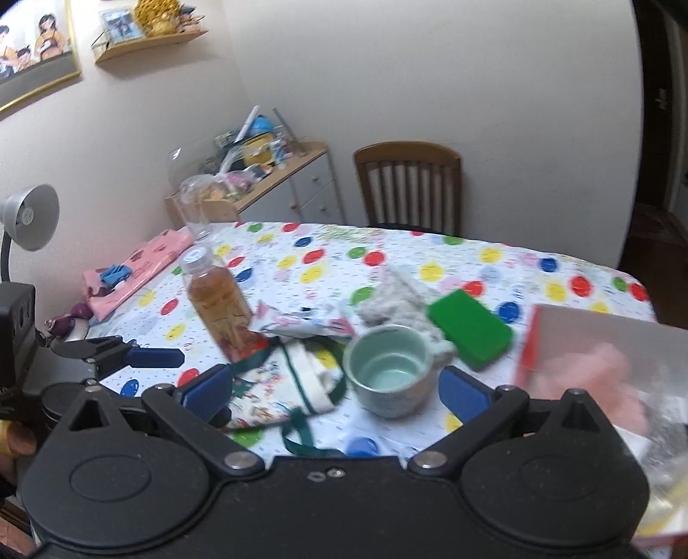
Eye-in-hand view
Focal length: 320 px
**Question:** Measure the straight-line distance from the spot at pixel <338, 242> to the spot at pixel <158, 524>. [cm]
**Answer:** 61.1 centimeters

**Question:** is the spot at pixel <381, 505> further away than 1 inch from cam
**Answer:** Yes

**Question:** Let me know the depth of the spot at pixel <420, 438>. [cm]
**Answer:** 29.9 centimeters

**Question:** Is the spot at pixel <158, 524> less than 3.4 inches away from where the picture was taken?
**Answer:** Yes

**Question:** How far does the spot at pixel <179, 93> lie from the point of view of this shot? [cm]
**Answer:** 90.3 centimeters

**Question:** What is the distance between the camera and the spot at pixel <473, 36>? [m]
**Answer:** 0.718 meters

